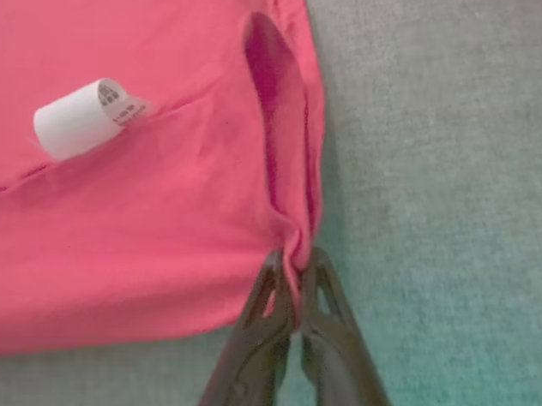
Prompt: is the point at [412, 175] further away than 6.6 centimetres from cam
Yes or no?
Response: Yes.

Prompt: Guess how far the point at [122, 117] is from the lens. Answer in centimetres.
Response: Roughly 15.8 centimetres.

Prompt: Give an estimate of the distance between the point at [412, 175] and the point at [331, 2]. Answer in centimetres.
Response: Roughly 9.0 centimetres.

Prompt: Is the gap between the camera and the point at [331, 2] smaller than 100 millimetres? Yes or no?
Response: No.

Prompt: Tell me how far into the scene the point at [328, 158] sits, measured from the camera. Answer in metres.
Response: Roughly 0.144 metres.

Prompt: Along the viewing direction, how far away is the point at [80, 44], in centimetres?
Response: Roughly 20.6 centimetres.

